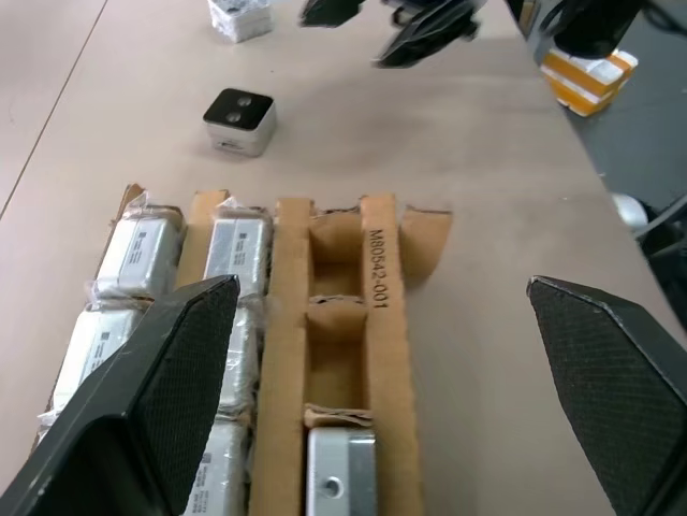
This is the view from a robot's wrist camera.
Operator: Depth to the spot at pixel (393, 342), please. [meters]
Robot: 0.173
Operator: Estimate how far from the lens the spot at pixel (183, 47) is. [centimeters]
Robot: 34.5
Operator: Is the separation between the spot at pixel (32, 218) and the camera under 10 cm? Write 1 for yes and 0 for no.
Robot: 0
